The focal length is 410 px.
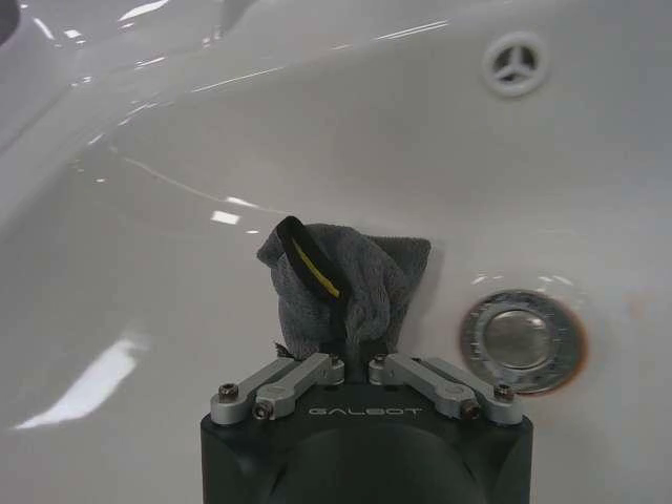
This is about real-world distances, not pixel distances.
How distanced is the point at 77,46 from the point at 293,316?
0.308 meters

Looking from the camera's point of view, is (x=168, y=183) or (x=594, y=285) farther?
(x=168, y=183)

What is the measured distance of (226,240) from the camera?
281mm

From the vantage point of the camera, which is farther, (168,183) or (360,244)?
(168,183)

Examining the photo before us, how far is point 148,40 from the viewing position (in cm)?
30.3

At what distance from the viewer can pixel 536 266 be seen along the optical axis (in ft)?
0.749

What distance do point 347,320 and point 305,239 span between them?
0.047 meters

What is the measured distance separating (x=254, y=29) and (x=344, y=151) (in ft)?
0.356

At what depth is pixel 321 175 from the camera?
255 millimetres

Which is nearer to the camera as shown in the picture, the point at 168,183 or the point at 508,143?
the point at 508,143

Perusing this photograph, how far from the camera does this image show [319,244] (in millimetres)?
223

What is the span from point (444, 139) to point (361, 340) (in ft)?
0.373

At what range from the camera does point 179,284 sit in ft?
0.929

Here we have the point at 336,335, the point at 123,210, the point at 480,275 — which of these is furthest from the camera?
the point at 123,210

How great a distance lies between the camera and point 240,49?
26.4cm

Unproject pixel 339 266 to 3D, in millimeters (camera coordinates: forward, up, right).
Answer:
(217, -6, 5)

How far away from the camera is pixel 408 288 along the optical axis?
226 millimetres

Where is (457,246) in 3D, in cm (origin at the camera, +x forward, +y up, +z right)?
(24.1, 0.5, 7.4)

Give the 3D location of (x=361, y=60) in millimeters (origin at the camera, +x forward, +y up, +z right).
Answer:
(211, 100, 16)

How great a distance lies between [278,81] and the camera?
234 mm

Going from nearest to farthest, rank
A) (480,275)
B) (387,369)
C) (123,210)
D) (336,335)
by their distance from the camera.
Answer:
(387,369), (336,335), (480,275), (123,210)

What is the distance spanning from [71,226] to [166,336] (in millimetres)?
92

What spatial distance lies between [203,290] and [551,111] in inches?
9.02
